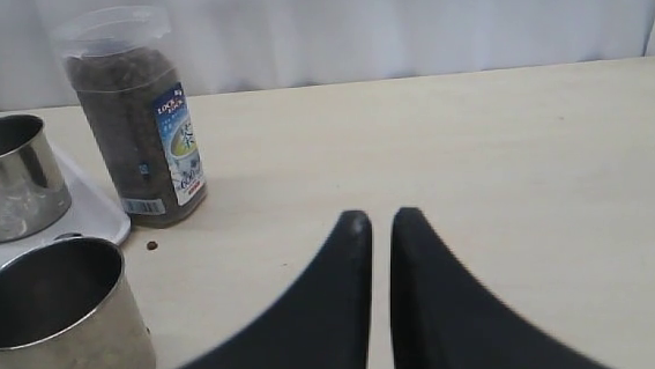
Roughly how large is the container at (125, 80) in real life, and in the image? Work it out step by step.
Actual size ≈ 17.9 cm
Edge pixels: (102, 11), (188, 216)
Size in the image = √((188 − 102)² + (216 − 11)²) = 222 px
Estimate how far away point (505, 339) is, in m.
0.069
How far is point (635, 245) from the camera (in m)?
0.411
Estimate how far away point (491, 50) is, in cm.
70.0
